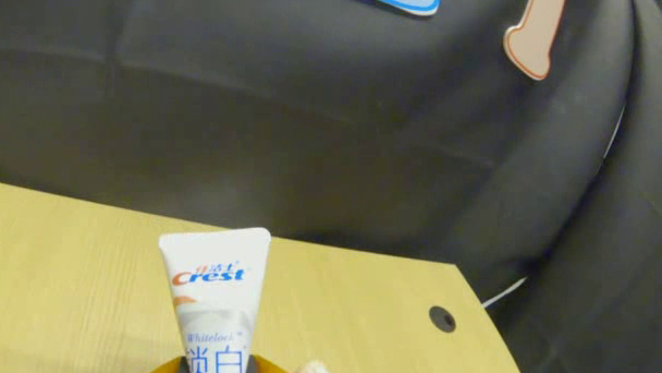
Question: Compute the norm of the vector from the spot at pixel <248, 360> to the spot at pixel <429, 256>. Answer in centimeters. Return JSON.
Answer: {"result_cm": 65.4}

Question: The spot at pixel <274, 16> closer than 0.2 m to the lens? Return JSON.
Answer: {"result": false}

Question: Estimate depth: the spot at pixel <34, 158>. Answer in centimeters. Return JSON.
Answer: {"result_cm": 35.7}

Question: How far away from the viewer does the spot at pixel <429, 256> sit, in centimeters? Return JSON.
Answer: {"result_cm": 71.2}

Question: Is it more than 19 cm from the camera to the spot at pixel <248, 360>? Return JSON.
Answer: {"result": false}

